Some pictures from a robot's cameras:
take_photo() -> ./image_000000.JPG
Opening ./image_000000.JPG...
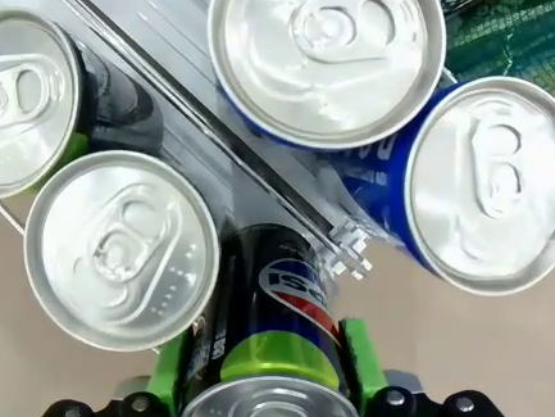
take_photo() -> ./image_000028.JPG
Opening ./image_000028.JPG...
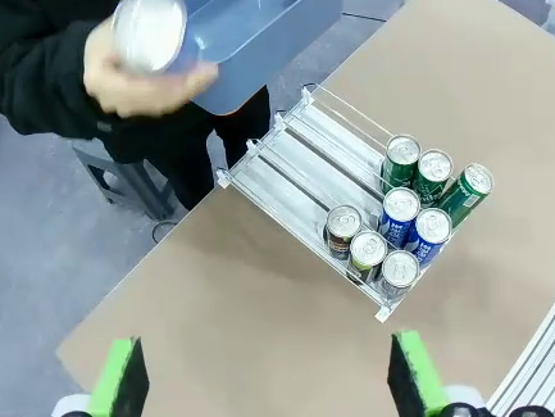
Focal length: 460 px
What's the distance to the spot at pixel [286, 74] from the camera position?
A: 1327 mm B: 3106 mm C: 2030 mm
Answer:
C
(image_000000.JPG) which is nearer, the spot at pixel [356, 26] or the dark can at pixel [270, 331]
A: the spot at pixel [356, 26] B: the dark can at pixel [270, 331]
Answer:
A
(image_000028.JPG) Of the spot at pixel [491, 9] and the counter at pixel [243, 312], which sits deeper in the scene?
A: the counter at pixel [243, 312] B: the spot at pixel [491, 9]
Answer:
B
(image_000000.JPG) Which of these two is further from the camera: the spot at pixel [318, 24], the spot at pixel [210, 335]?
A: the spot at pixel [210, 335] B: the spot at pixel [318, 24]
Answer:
A
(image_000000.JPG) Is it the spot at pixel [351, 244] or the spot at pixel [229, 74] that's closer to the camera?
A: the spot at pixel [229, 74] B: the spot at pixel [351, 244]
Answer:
A
